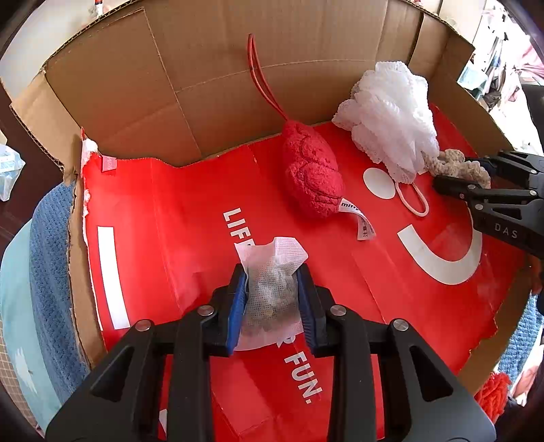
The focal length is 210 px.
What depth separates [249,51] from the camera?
97 mm

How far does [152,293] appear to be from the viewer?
97 mm

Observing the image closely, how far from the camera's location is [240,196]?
0.488 feet

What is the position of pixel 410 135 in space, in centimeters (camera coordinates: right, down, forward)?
(10.2, -6.0, 12.0)

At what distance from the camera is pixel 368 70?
0.124 metres

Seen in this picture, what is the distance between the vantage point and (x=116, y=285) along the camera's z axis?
0.086 meters

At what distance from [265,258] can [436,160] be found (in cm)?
18.4

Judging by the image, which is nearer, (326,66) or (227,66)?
(227,66)

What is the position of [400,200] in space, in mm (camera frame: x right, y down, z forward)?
(106, -14, 146)

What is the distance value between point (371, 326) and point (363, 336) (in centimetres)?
1.4

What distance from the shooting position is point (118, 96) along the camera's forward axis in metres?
0.082

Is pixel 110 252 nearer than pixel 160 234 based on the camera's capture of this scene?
Yes

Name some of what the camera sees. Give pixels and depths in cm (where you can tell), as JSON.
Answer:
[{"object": "white mesh sachet", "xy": [272, 292]}, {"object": "cardboard box", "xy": [204, 85], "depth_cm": 10.7}, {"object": "red liner", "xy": [467, 317]}, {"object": "blue knitted cloth", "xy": [51, 272]}]

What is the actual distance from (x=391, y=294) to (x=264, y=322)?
0.085m

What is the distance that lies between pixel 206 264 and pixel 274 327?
0.185ft

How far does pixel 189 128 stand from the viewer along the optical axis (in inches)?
5.17

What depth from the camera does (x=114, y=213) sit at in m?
0.102

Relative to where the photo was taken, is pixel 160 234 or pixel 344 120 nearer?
pixel 160 234
